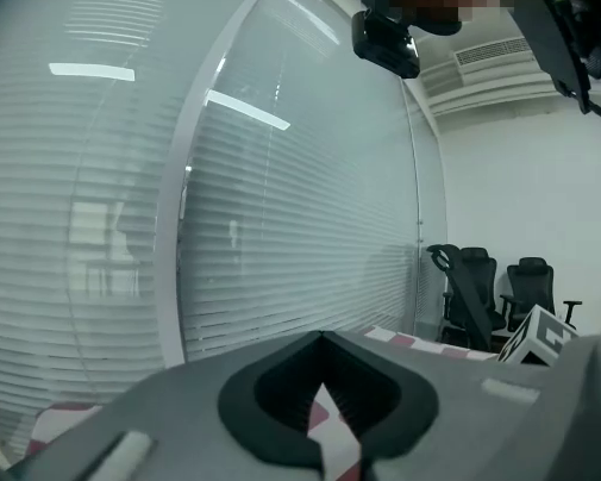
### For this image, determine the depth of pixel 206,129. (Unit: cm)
27.0 cm, roughly.

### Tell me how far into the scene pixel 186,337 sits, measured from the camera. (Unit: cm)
Approximately 24.6 cm.

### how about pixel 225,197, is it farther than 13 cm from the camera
yes

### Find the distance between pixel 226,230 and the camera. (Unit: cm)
29.9 cm or so.

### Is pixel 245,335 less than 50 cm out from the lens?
yes

